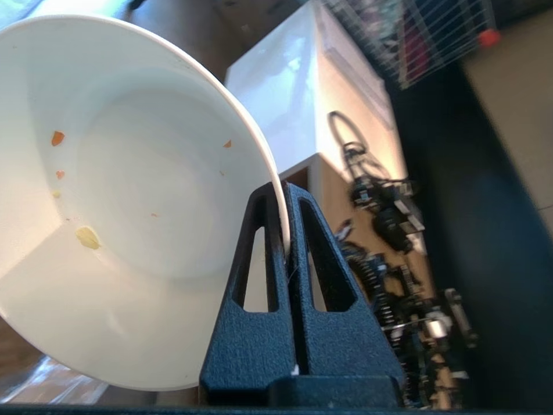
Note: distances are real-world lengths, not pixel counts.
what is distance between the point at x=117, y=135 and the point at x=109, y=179 approx 0.023m
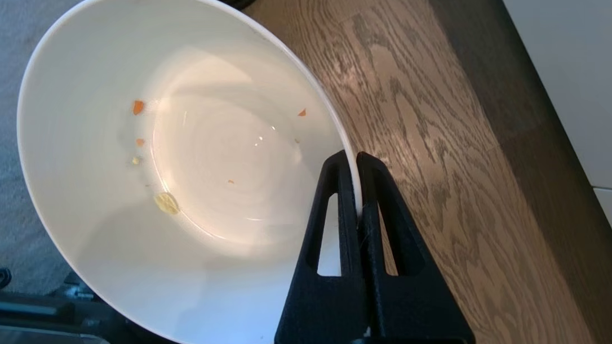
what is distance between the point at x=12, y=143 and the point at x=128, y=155 approx 0.621m
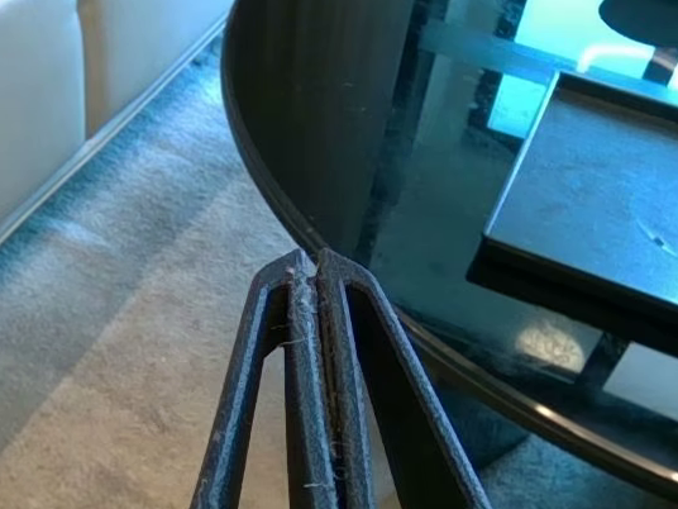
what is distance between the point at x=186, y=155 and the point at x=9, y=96 approx 0.443m
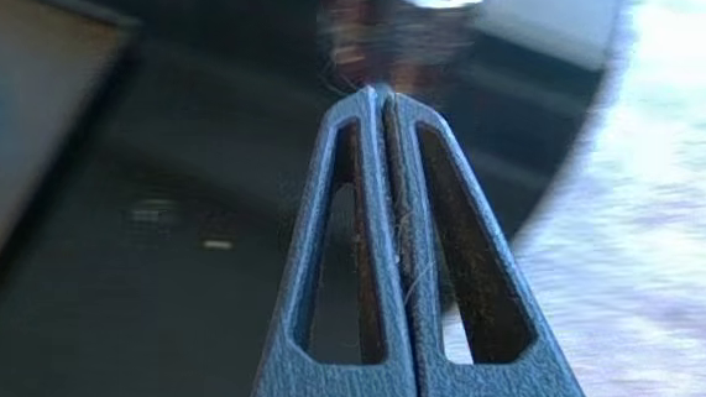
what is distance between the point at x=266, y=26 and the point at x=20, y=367 approx 0.246m
